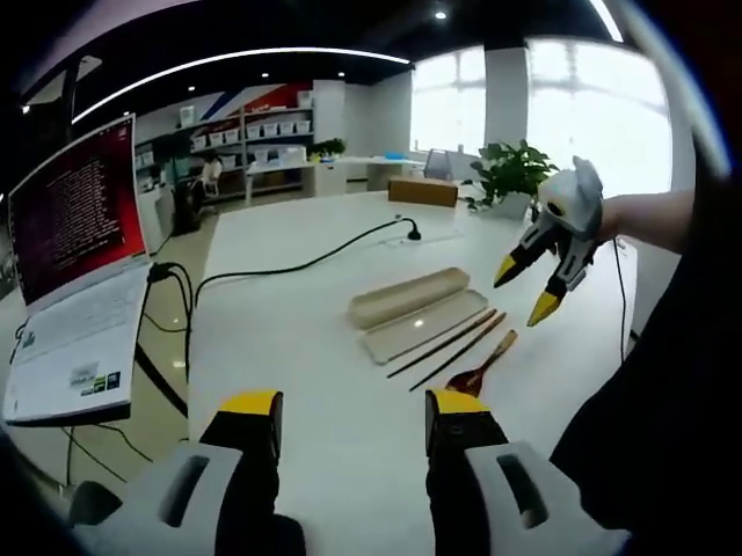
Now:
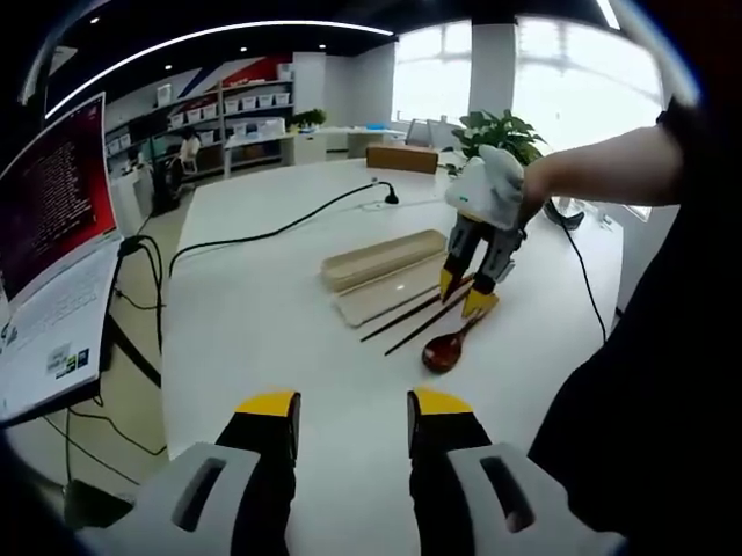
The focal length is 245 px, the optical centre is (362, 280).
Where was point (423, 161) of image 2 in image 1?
[443, 195]
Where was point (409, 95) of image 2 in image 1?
[427, 124]
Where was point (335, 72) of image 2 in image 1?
[354, 100]
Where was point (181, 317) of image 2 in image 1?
[209, 346]
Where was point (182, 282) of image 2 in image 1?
[210, 310]
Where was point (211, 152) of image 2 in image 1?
[232, 176]
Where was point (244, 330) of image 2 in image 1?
[273, 363]
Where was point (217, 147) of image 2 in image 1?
[238, 172]
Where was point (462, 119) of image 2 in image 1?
[479, 151]
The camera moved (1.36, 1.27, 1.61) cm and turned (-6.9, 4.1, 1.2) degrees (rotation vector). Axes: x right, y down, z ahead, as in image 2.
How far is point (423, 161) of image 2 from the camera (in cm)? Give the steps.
Match in image 1: (443, 195)
Lens distortion: too large to triangulate
Depth by eye: about 91.3 cm
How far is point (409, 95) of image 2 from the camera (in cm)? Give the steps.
Match in image 1: (427, 124)
Lens distortion: too large to triangulate
Depth by eye: about 330.2 cm
